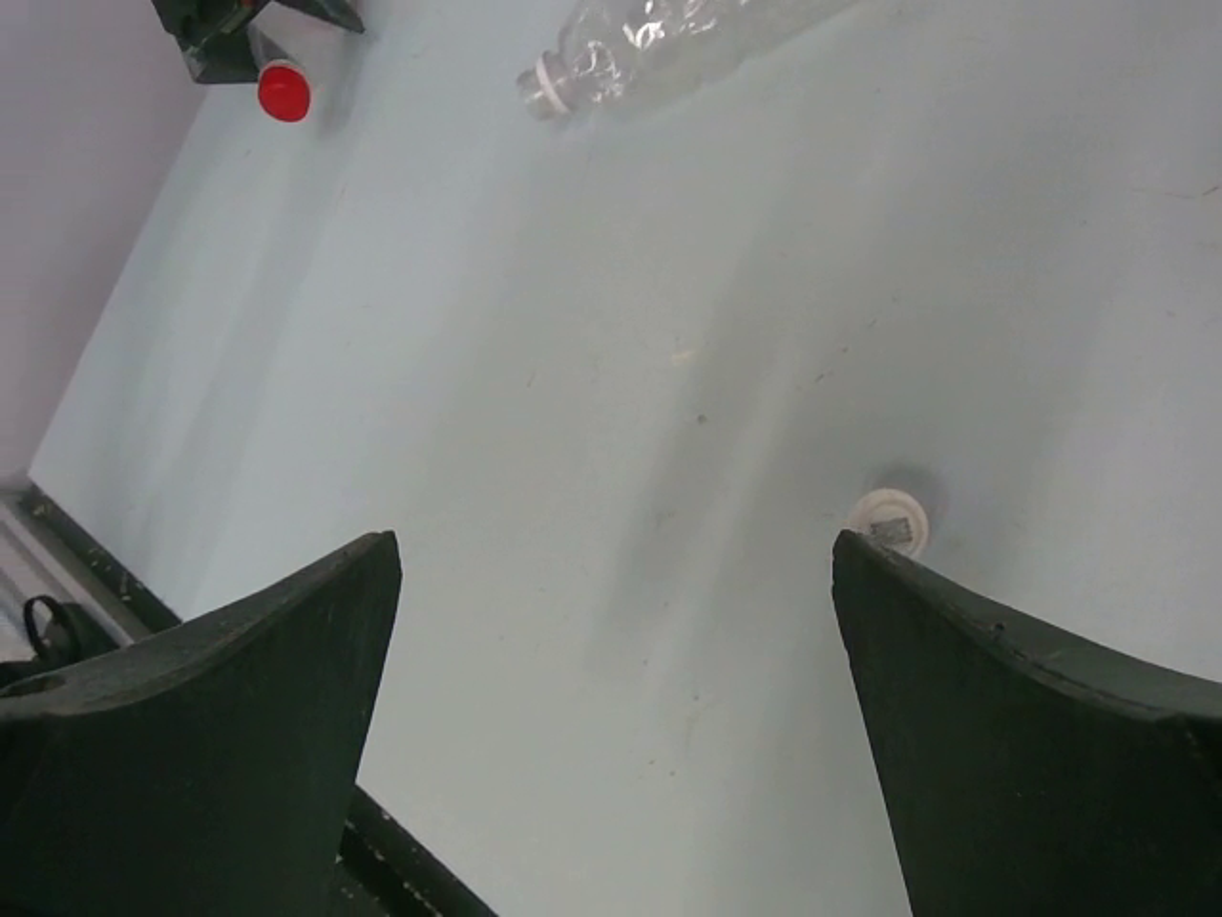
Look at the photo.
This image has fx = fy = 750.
Q1. How far should the jaws open to grab the red cap (cm)? Round it. Digits only.
A1. 3

Q2. how far between the bottle @ (621, 52) and the red cap @ (281, 85)
Report lengths in cm. Round it. Digits only.
A2. 22

Q3. What's the depth to the red cap (cm)? Round it. Digits only.
A3. 47

